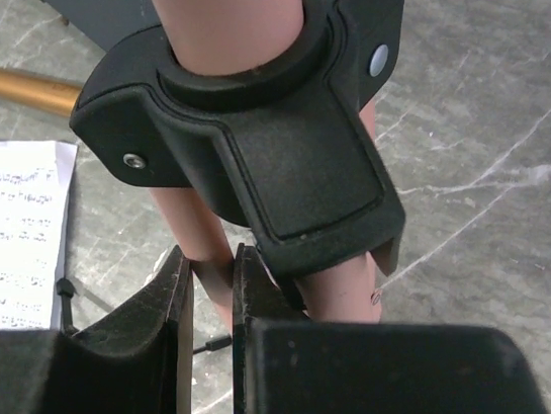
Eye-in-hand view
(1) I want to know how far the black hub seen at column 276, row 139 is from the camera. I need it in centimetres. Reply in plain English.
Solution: In camera coordinates, the black hub seen at column 276, row 139 has a depth of 8.9 cm.
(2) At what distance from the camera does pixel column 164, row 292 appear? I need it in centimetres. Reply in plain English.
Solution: The distance from the camera to pixel column 164, row 292 is 9.6 cm.
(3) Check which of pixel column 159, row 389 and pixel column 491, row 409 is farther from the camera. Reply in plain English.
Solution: Between pixel column 159, row 389 and pixel column 491, row 409, the object deeper in the scene is pixel column 159, row 389.
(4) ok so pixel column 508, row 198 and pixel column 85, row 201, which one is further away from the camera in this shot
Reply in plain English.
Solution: Comparing how far pixel column 508, row 198 and pixel column 85, row 201 are from the camera, the farther is pixel column 85, row 201.
